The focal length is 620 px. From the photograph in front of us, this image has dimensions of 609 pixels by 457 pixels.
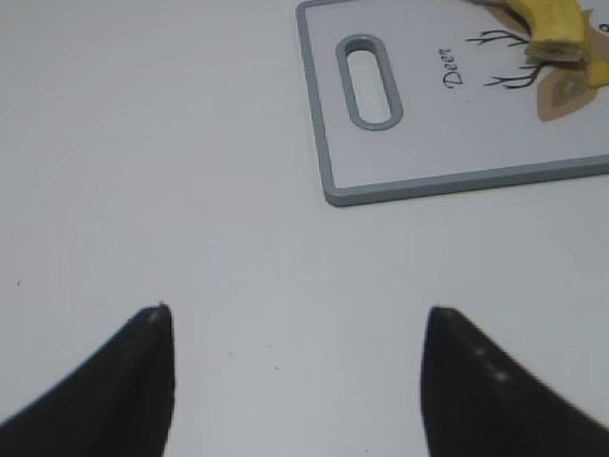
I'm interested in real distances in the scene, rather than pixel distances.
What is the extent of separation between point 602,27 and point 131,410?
0.51 meters

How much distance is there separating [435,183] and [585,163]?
0.10 meters

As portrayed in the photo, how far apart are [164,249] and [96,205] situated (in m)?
0.07

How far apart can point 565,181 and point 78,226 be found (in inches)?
12.92

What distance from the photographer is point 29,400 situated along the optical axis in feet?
1.17

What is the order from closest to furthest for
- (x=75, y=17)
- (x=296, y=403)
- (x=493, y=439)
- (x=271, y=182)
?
(x=493, y=439)
(x=296, y=403)
(x=271, y=182)
(x=75, y=17)

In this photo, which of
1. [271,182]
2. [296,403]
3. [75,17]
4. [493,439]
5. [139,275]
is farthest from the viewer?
[75,17]

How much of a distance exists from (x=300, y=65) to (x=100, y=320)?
0.26m

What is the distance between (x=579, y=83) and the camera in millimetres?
454

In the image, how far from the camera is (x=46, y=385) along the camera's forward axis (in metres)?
0.36

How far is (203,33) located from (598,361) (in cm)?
39.7

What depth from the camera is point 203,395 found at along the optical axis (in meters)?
0.35

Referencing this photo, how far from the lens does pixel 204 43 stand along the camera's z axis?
1.735 feet

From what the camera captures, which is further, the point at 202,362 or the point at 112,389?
the point at 202,362

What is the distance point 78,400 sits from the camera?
84 millimetres

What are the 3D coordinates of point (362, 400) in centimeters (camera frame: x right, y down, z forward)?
(3.1, 9.2, 34.0)

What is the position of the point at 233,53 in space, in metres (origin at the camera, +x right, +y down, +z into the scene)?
(-0.060, -0.149, 0.517)

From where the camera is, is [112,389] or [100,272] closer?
[112,389]

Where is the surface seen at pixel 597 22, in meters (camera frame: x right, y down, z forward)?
(0.231, -0.163, 0.490)

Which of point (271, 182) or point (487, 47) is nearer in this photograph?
point (271, 182)

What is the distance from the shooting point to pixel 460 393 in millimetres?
99

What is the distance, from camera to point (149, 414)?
10.4 centimetres

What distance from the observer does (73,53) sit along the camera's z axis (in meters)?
0.54
